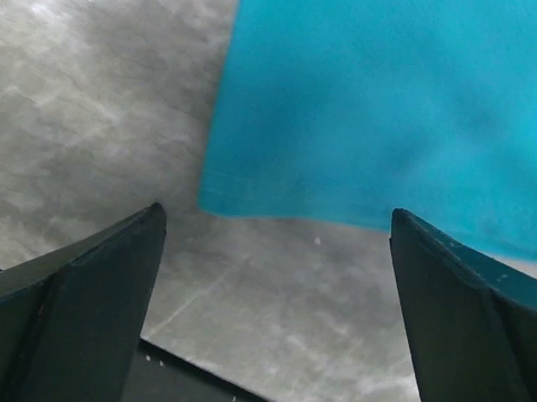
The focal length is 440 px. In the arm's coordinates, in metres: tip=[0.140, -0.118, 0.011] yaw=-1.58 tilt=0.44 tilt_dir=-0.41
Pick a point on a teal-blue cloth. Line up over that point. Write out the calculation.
Teal-blue cloth: pixel (429, 64)
Where the gripper would land: (271, 206)
Offset right in the picture ~ 0.051 m
Offset up in the picture ~ 0.049 m
Picture right, in the arm's axes = (cos(yaw), sin(yaw)) = (cos(-1.58), sin(-1.58)) = (-0.009, -1.000)
Picture up, in the arm's axes = (-sin(yaw), cos(yaw)) = (1.000, -0.009)
Move = offset right * picture right + offset up * picture up = 0.051 * (-0.009, -1.000) + 0.049 * (1.000, -0.009) = (0.049, -0.051) m
New position = tip + move = (0.140, -0.118) + (0.049, -0.051) = (0.189, -0.169) m
Distance to move = sqrt(0.049**2 + (-0.051)**2) = 0.071 m
Already lined up (within 0.02 m)? 0.071 >= 0.02, so no
